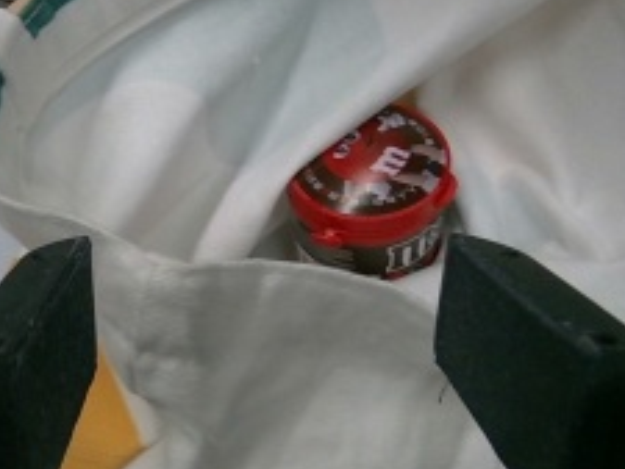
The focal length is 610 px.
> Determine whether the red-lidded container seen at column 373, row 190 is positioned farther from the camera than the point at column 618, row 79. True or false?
false
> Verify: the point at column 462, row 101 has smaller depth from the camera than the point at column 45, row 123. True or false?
false
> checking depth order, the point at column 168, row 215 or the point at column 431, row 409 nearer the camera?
the point at column 431, row 409
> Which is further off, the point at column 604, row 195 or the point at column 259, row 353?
the point at column 604, row 195
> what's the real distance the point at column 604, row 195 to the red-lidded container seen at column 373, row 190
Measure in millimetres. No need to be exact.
111 millimeters
